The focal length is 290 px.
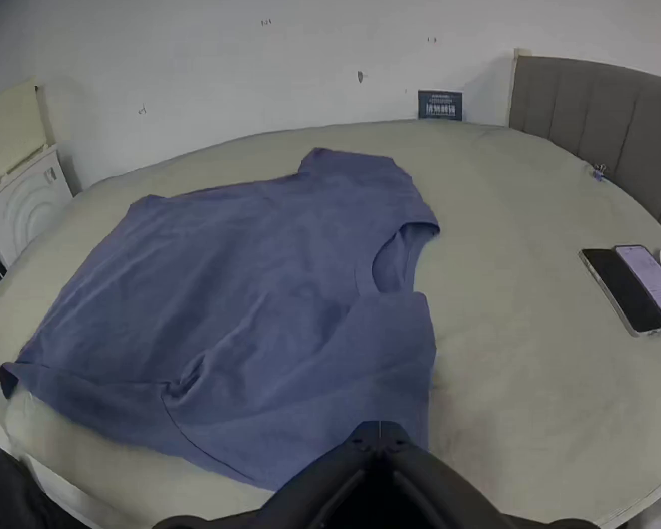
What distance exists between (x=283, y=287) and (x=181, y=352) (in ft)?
0.406

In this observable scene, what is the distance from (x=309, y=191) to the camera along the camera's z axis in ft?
1.492

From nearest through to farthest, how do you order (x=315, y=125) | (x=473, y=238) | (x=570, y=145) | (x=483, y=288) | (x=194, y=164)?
1. (x=483, y=288)
2. (x=473, y=238)
3. (x=570, y=145)
4. (x=194, y=164)
5. (x=315, y=125)

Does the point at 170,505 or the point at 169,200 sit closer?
the point at 170,505

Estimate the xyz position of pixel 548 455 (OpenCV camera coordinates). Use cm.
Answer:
(15.2, 13.5, 12.9)

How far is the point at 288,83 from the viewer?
983 mm

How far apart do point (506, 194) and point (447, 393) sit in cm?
36.5

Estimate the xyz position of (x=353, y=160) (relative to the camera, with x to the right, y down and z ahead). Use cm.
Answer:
(3.7, -19.2, 50.5)

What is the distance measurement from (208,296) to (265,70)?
1030 mm

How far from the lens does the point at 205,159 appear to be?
90.2 cm

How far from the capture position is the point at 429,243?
33.1cm

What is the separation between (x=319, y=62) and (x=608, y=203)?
1034 mm

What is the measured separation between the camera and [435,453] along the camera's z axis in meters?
0.157

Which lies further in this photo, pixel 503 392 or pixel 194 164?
pixel 194 164

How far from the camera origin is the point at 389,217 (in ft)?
1.199

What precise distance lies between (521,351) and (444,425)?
0.326 feet

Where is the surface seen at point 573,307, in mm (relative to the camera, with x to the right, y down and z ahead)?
(251, 38, 220)

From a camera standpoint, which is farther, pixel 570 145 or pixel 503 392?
pixel 570 145

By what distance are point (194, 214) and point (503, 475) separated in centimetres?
54.2

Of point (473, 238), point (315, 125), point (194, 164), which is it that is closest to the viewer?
point (473, 238)

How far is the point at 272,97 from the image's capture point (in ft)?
3.340

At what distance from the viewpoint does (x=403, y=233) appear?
1.125 ft

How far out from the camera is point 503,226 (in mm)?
339
